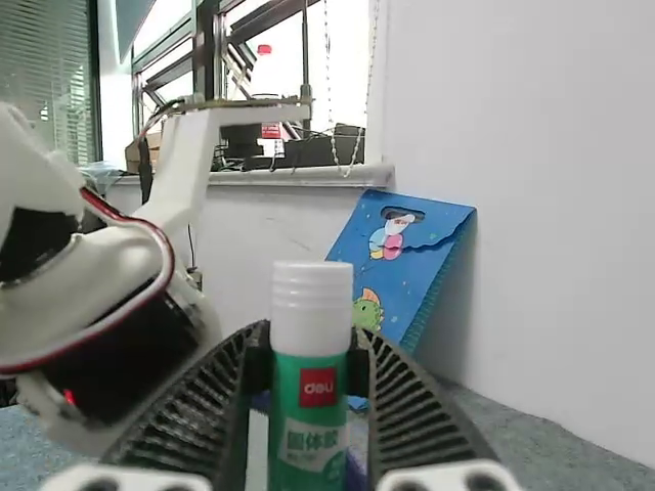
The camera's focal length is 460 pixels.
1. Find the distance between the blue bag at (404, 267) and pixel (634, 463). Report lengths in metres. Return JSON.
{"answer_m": 0.288}
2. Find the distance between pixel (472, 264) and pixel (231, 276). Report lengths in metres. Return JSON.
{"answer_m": 0.656}
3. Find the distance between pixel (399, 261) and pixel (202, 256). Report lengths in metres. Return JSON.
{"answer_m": 0.763}
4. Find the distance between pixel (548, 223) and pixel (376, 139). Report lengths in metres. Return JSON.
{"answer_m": 0.284}
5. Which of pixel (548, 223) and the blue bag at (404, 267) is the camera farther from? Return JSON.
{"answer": "blue bag at (404, 267)"}
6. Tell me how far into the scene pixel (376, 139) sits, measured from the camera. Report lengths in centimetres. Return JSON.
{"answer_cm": 67.0}
